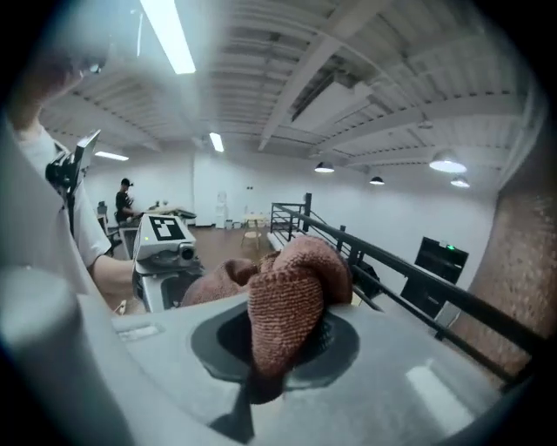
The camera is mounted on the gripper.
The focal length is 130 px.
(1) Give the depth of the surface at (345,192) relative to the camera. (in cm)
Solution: The depth is 551.5 centimetres.
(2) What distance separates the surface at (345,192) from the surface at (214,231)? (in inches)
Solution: My estimate is 220.7 inches.
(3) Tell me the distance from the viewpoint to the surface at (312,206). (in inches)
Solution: The depth is 207.8 inches.
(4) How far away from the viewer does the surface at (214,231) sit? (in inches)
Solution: About 163.6 inches.
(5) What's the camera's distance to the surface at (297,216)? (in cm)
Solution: The depth is 200.8 centimetres.
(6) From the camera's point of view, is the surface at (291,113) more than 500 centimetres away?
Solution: no
